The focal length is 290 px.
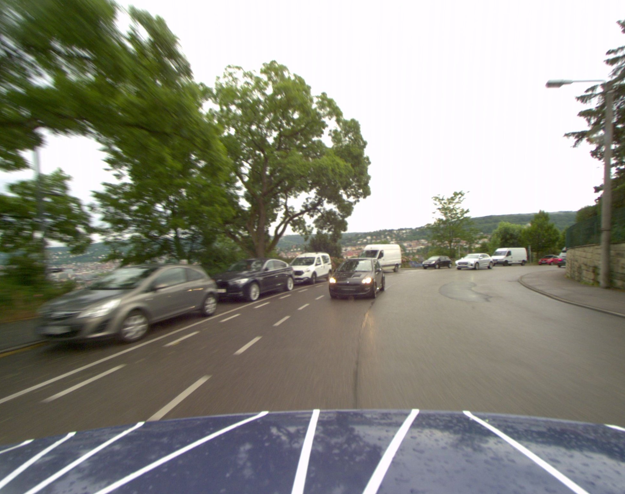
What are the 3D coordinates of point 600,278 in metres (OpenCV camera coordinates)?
(12.45, 1.36, 12.43)

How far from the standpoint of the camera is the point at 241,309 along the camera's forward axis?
9662 mm

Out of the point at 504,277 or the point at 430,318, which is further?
the point at 504,277

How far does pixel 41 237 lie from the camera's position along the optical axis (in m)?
10.0

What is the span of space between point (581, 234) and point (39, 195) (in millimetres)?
23420

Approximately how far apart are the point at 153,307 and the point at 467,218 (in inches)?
1741

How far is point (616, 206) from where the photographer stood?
40.7 feet

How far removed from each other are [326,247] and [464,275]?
20.0 meters

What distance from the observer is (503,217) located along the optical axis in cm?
5058

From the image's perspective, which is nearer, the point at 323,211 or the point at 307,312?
the point at 307,312

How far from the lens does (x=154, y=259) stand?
1647 cm

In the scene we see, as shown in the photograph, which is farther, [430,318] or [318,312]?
[318,312]

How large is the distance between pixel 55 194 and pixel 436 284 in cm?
1656

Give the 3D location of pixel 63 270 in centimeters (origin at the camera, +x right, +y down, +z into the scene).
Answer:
(-1326, 127, 1574)

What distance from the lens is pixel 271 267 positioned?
1228 cm

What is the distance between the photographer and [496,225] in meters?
49.4

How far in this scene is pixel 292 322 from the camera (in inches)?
293

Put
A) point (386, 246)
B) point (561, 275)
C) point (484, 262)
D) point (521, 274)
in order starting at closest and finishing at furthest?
point (561, 275), point (521, 274), point (386, 246), point (484, 262)

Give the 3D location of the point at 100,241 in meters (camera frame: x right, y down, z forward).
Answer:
(-10.05, -0.22, 14.08)

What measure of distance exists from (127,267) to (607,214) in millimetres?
22116

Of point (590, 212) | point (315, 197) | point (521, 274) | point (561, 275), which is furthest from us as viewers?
point (315, 197)

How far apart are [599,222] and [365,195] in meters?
16.3

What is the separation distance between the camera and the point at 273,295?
12688mm
